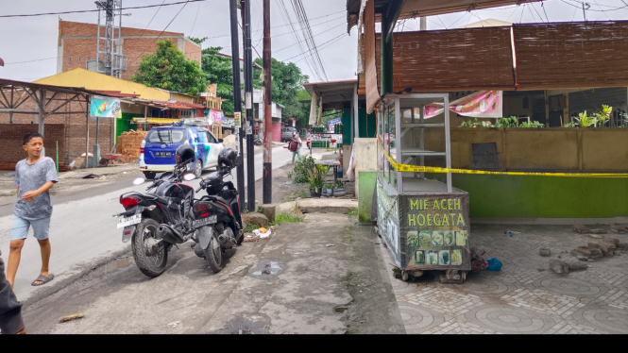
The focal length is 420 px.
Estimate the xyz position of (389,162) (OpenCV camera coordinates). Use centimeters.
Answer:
(97, -18, 545)

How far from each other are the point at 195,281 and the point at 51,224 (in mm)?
4485

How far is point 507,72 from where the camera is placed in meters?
5.23

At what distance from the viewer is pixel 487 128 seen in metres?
7.21

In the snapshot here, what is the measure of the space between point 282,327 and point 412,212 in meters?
1.86

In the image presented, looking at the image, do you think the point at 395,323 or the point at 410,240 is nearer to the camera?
the point at 395,323

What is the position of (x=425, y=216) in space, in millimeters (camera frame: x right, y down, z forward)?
(1196, 431, 4543)

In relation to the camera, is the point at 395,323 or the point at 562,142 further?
the point at 562,142

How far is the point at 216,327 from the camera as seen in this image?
11.7ft

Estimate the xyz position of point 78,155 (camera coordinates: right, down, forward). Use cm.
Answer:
(-1157, -105, 2083)

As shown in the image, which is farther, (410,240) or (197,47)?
(197,47)

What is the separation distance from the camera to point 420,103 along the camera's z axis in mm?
5504

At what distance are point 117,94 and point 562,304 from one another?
17871 mm

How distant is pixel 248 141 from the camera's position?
7.73 metres

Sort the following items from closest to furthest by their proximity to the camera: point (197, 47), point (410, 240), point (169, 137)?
point (410, 240) → point (169, 137) → point (197, 47)

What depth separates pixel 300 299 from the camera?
4168 millimetres

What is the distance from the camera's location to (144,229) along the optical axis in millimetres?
4723

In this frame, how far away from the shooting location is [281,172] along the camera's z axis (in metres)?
18.1

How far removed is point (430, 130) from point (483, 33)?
2255 mm

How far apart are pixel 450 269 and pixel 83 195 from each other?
10.1 m

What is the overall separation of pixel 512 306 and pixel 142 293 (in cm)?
374

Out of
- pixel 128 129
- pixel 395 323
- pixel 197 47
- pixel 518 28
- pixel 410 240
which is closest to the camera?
pixel 395 323

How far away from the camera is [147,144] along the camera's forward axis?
13.6 meters
